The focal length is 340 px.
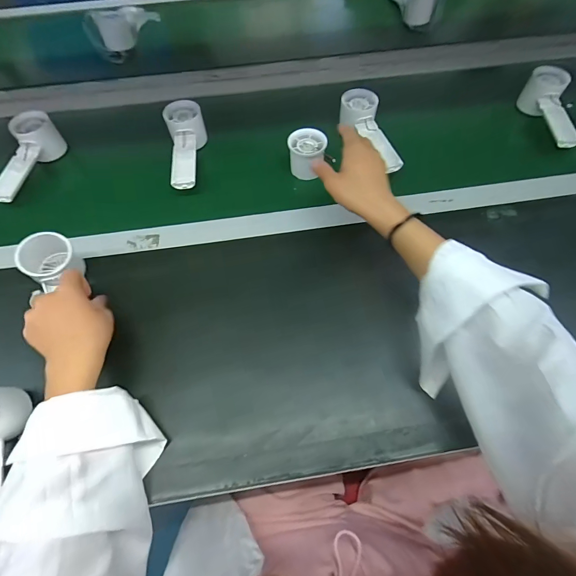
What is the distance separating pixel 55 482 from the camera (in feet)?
0.950

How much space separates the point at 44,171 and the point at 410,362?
2.096 feet

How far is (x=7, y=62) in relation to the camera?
0.974m

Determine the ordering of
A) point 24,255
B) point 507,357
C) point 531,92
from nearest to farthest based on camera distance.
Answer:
1. point 507,357
2. point 24,255
3. point 531,92

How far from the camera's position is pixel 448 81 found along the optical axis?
0.753 metres

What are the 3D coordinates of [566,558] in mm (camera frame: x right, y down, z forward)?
(154, 150, 188)

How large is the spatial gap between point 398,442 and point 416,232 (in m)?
0.219

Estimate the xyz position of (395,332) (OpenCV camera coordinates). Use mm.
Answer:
(136, 56, 428)

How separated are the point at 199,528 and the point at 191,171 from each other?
470mm

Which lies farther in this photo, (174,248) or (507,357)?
(174,248)

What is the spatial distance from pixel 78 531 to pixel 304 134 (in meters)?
0.527

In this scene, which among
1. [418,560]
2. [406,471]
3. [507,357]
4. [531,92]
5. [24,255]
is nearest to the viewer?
[507,357]

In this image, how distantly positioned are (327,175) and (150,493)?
1.276ft

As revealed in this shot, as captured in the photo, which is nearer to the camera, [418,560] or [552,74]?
[418,560]

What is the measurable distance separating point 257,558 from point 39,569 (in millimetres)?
198

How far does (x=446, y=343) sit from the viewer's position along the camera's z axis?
0.336 metres

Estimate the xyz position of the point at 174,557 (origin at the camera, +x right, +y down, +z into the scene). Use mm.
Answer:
(-112, 267, 341)

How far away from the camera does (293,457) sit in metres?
0.353

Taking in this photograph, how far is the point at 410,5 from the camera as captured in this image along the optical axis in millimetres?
704

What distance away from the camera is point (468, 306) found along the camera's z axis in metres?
0.317

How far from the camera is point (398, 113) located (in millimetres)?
893

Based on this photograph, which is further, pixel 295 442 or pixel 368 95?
pixel 368 95

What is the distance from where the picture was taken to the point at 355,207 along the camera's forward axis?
39.3 centimetres
